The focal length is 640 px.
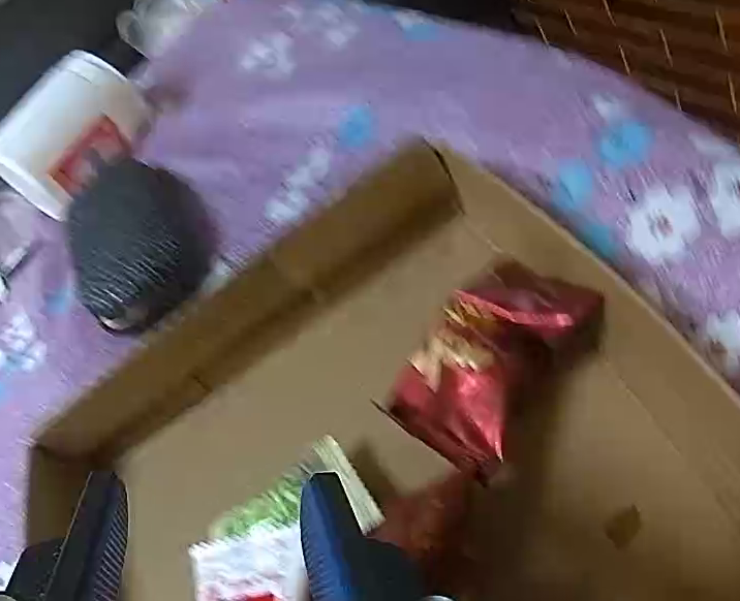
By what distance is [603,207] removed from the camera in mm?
208

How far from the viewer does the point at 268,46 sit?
43.1 cm

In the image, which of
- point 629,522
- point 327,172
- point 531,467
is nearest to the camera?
point 629,522

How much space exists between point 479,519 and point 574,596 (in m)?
0.038

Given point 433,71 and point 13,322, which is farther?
point 13,322

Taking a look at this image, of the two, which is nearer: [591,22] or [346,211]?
[346,211]

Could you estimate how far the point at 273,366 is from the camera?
0.811 feet

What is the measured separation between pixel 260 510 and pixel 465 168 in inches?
5.23

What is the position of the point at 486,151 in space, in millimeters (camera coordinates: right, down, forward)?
(49, -60, 253)

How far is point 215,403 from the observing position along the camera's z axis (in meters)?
0.251

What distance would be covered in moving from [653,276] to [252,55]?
13.65 inches

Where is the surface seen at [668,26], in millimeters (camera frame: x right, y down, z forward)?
(445, -378, 774)

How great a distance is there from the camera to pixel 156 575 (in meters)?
0.209

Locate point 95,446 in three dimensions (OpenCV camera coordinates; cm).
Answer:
(-11.4, 6.2, 24.5)

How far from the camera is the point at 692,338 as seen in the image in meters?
0.174

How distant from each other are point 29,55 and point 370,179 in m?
1.324

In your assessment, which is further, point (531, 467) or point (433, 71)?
point (433, 71)

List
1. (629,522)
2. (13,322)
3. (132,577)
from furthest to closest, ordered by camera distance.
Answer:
(13,322) → (132,577) → (629,522)

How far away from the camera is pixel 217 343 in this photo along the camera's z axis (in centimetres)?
24.2

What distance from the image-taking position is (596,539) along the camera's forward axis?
6.11 inches

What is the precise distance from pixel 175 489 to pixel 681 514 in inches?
7.14

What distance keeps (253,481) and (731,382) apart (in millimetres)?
162

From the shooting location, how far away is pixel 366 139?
0.297 m
